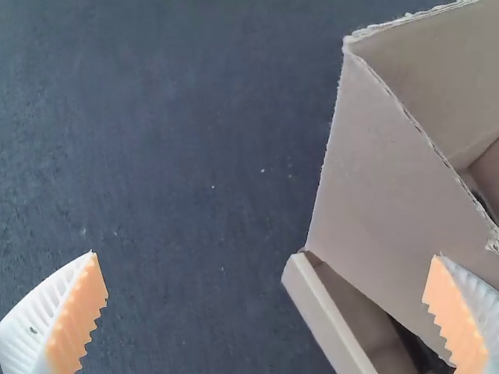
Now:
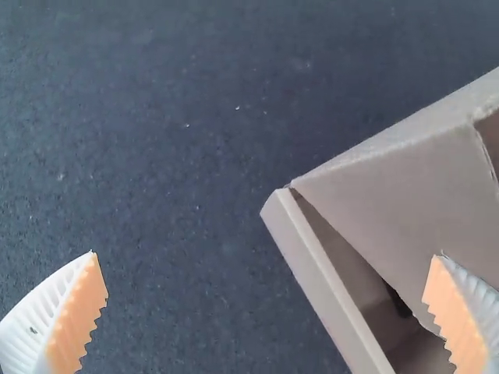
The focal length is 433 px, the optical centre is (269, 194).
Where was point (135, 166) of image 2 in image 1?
[160, 224]
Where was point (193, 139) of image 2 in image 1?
[219, 199]
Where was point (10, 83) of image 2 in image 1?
[28, 127]
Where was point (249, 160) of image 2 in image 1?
[274, 223]
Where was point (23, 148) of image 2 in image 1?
[43, 197]
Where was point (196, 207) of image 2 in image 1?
[221, 268]
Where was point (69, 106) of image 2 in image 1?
[91, 157]
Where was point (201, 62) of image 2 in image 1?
[226, 120]
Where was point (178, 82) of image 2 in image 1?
[203, 139]
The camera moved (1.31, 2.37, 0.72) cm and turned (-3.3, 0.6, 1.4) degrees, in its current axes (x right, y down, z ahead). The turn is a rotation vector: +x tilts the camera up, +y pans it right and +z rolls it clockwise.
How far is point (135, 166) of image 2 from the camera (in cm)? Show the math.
In image 1: (160, 224)
Lens distortion: too large to triangulate
Estimated depth: about 26.5 cm
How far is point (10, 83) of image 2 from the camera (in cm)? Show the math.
In image 1: (28, 127)
Lens distortion: too large to triangulate
Estimated depth: about 26.6 cm
